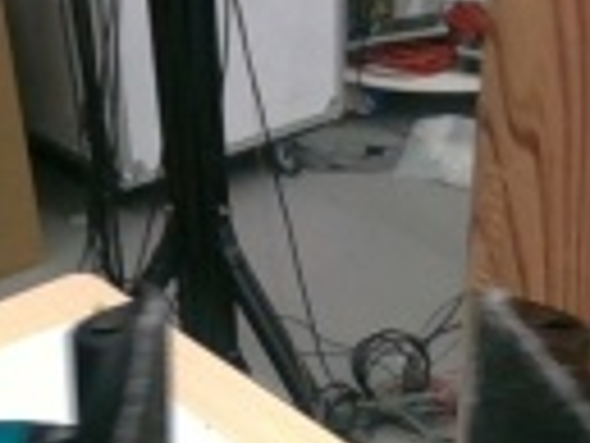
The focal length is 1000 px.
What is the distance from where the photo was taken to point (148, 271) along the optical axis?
1.716 metres

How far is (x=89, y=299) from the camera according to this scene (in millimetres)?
865

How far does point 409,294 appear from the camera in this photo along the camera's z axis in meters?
2.128

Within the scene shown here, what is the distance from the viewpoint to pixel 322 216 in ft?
8.155

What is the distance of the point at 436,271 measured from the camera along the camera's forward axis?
2.217m

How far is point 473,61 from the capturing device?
9.714 feet

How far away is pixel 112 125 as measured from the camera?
1.613 meters

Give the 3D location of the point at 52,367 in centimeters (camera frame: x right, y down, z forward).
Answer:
(-18.7, 11.2, 74.6)

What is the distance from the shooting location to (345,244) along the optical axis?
7.709 ft

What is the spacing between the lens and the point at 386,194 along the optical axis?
8.459 feet

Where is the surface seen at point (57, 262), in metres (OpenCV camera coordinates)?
(-0.552, 0.096, 2.275)

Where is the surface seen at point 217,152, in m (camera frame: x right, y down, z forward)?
(-0.128, -0.107, 1.623)
